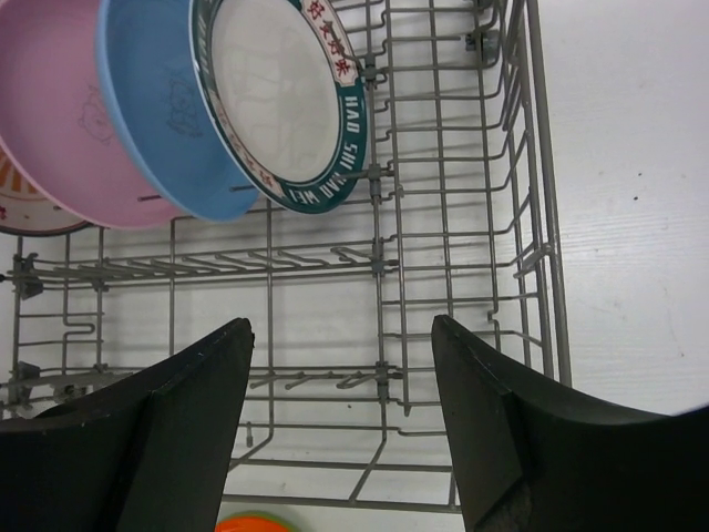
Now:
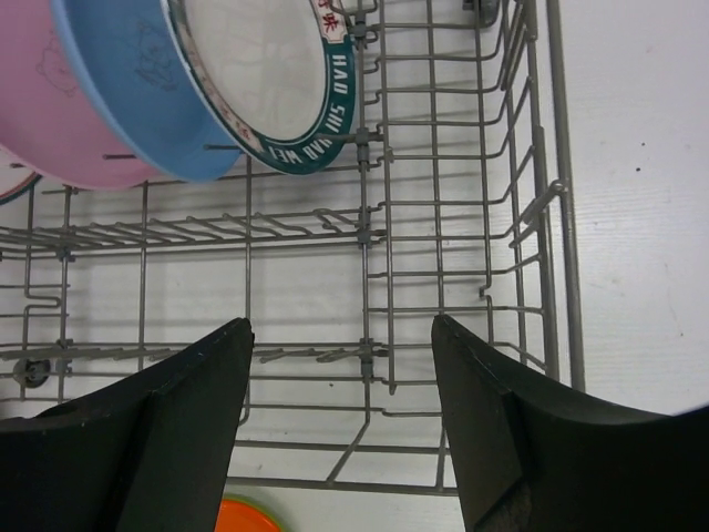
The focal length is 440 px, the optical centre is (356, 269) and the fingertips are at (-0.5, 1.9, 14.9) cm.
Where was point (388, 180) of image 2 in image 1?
[399, 213]
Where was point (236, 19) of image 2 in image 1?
[254, 58]
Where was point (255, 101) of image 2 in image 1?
[275, 148]
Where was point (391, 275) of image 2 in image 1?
[404, 300]
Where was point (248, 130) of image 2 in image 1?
[271, 177]
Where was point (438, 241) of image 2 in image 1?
[447, 270]
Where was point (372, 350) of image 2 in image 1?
[388, 373]
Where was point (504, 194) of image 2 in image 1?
[508, 226]
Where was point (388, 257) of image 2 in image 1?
[400, 284]
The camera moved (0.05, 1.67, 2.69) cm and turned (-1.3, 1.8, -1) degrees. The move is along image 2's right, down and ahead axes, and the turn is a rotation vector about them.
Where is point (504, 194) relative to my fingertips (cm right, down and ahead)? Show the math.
In image 1: (508, 226)
Lens distortion: small
With the camera's turn undone = (508, 226) rotated by (1.3, -1.8, 1) degrees = (494, 219)
Parallax in y = 219 - 194 = 25 px
Pixels from centre = 219 - 269 = -50 px
Depth = (focal length × move down - pixels from centre × move ahead) / parallax = (440 × 1.67 - (-50) × 2.69) / 25 = (734.8 - (-134.5)) / 25 = 869.3 / 25 = 34.8 cm
Right of the camera = (x - centre x) × depth / focal length = (504 - 356) × 34.8 / 440 = 11.7 cm
Down from the camera = (y - centre y) × depth / focal length = (194 - 269) × 34.8 / 440 = -5.9 cm
From the fingertips = (right, down, depth) - fingertips = (11.7, -5.9, 34.8) - (-0.5, 1.9, 14.9) = (12.2, -7.8, 19.9) cm
If I closed now, would that point be between the fingertips? no
